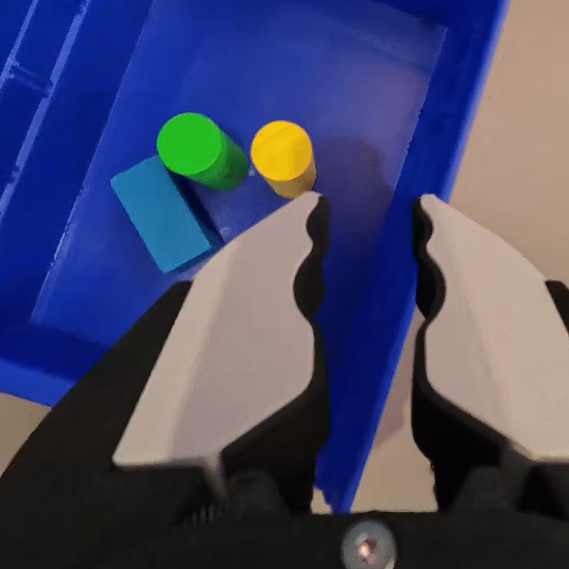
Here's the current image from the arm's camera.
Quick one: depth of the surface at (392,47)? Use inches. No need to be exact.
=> 11 inches
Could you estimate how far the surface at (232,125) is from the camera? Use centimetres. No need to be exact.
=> 30 centimetres
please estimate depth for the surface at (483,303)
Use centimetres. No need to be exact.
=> 8 centimetres
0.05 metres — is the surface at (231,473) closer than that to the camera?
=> no
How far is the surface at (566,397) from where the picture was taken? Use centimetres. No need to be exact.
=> 7 centimetres
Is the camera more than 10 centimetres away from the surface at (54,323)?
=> yes
